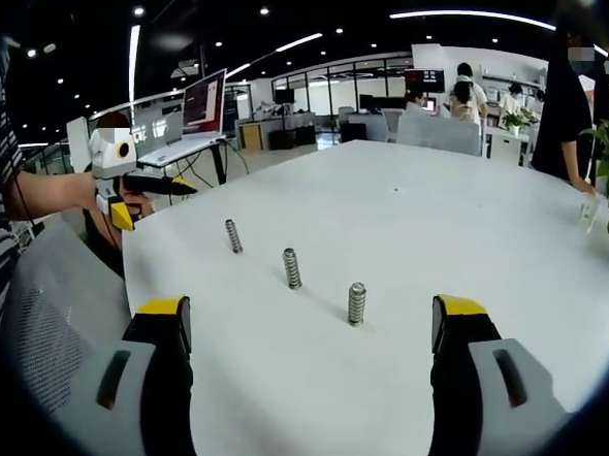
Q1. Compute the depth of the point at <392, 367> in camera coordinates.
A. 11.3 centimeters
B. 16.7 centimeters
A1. B

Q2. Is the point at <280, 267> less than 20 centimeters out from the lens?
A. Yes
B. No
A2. B

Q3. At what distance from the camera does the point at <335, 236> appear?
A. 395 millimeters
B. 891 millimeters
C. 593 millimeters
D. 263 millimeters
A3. A

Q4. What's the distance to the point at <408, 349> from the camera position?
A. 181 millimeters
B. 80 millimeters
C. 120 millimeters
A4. A

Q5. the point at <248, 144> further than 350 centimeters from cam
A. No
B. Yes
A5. B

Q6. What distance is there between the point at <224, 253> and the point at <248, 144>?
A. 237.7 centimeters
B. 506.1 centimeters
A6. B

